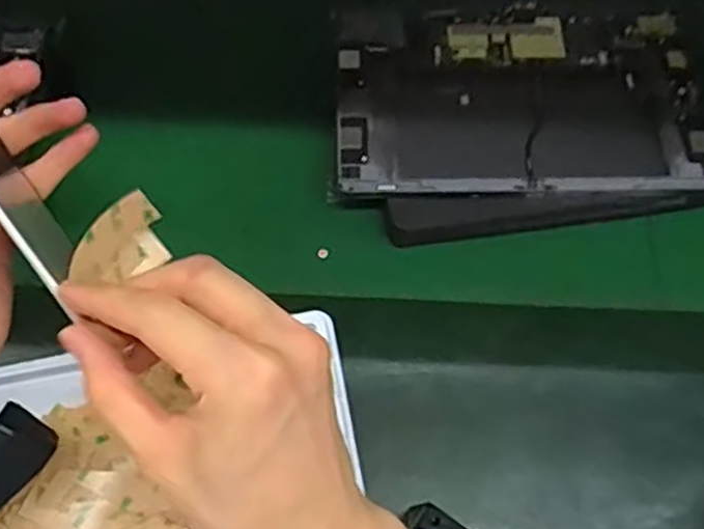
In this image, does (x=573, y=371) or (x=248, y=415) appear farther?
(x=573, y=371)

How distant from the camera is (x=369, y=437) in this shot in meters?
0.416

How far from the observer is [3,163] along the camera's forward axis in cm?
34.9

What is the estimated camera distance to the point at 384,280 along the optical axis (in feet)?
1.546

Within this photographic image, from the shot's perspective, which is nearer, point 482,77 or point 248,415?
point 248,415

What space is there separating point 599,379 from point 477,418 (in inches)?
3.18

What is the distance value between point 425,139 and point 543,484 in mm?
235

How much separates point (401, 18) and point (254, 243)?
0.681 ft

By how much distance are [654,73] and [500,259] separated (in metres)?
0.188

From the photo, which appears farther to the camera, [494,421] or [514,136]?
[514,136]

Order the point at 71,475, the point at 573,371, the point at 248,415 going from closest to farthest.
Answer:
the point at 248,415, the point at 71,475, the point at 573,371

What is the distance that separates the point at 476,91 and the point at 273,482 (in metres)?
0.354

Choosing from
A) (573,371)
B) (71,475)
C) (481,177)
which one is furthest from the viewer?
(481,177)

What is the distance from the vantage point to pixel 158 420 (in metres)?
0.264

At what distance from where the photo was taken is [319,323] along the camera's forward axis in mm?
432

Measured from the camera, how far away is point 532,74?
20.40 inches

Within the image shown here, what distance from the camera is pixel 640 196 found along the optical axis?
47.4 cm

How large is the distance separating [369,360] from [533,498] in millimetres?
122

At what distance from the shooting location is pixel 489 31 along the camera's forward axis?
0.535m

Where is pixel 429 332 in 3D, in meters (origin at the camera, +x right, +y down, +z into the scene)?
(0.049, 0.042, 0.448)

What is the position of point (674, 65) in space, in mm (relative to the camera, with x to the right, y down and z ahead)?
(234, -144, 525)

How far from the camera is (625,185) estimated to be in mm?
473

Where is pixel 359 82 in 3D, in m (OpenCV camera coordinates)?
(0.005, -0.128, 0.508)
